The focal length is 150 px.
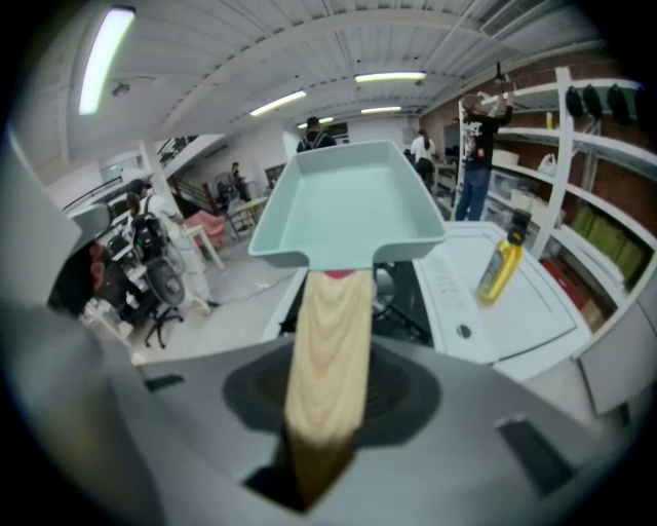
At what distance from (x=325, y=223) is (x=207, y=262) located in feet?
11.282

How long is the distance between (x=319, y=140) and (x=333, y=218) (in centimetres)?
186.1

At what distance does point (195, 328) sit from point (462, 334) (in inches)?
85.14

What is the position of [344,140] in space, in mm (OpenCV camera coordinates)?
(453, -4592, 5119)

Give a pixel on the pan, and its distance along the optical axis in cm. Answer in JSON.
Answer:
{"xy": [343, 205], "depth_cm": 15.5}

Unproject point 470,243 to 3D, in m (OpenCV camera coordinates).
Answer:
(0.472, -0.052, 0.426)

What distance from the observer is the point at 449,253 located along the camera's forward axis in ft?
1.349

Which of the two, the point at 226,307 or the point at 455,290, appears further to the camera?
the point at 226,307

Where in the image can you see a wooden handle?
(329, 339)

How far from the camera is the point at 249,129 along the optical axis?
4030 mm

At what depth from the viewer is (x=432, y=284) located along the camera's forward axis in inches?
9.31

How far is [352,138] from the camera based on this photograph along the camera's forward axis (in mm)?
4966

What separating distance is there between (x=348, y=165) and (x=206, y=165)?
7.919 metres

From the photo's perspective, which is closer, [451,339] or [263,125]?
[451,339]

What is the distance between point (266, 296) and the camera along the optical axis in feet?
5.207

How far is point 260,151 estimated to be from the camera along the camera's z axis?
4.546 metres

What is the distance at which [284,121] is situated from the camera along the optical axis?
13.800 ft

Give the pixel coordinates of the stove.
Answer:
[407,298]

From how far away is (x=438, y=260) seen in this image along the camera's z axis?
0.280 meters

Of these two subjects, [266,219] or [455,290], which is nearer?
[266,219]
